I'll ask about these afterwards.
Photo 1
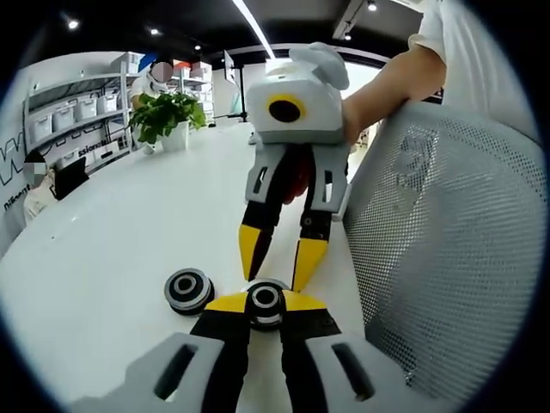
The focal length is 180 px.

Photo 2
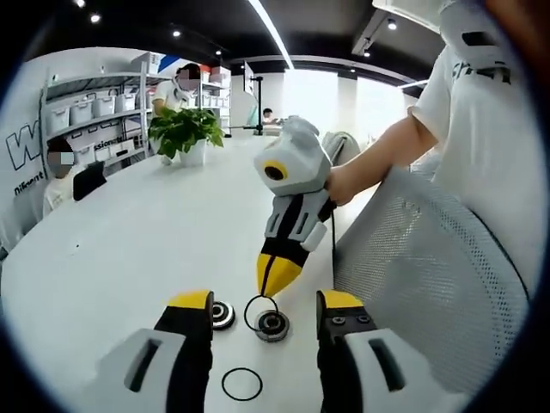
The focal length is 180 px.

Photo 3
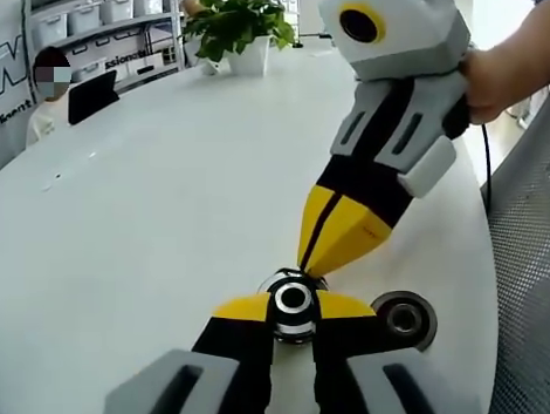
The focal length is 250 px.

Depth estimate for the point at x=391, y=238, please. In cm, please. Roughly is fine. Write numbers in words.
Eighteen centimetres
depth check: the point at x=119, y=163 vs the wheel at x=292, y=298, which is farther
The point at x=119, y=163
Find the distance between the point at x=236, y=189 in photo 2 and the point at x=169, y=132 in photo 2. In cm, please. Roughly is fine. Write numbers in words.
Forty-five centimetres
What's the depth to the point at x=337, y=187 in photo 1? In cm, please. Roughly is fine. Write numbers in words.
Fourteen centimetres
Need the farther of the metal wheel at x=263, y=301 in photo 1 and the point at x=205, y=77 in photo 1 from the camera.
The point at x=205, y=77 in photo 1
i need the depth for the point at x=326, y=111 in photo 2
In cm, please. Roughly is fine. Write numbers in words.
Four hundred seventy centimetres
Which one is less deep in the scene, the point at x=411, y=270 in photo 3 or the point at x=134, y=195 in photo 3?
The point at x=411, y=270 in photo 3
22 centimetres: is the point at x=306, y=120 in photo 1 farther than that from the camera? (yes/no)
No
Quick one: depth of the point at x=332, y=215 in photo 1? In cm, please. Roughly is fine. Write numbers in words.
Thirteen centimetres
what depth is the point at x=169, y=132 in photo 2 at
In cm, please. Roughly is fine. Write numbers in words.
Sixty-six centimetres
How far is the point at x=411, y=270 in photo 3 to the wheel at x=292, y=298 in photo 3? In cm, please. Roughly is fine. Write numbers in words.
Nine centimetres
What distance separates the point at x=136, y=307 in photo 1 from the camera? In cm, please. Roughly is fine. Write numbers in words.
Twelve centimetres
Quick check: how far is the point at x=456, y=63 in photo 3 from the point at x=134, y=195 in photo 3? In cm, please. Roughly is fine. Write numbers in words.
Thirty-one centimetres
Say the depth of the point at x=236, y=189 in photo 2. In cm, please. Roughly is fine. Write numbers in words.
Fifty-six centimetres
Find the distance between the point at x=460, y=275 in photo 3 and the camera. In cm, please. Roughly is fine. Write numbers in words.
Fourteen centimetres
